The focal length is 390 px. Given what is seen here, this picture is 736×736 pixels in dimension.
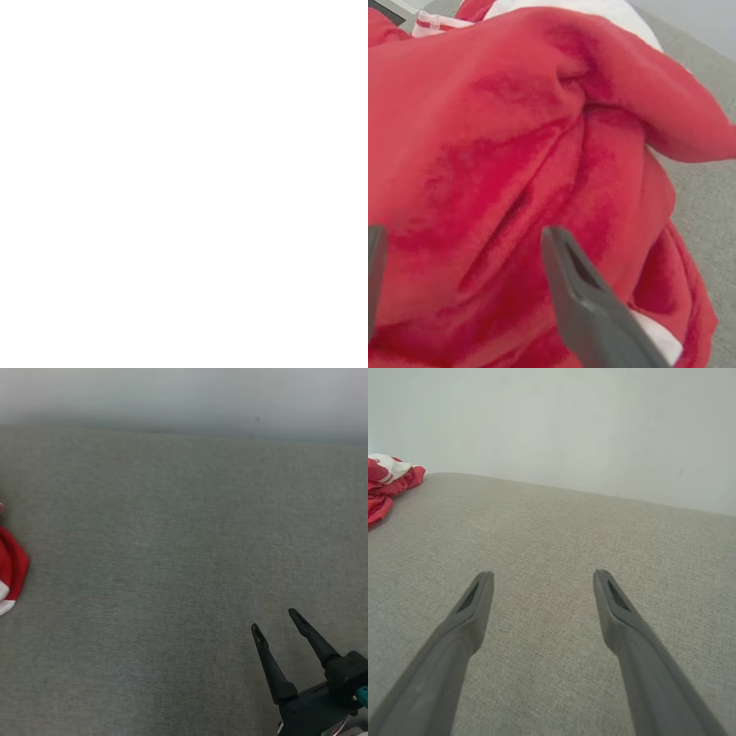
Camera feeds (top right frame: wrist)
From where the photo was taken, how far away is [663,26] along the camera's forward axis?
1.208ft

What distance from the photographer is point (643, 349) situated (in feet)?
0.241

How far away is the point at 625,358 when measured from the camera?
7.2 cm

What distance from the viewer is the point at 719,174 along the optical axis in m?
0.272

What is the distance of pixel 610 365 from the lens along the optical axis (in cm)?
7.2

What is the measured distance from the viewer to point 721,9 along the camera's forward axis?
0.505 meters

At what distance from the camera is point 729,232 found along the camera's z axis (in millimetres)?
249

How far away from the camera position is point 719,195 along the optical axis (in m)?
0.262
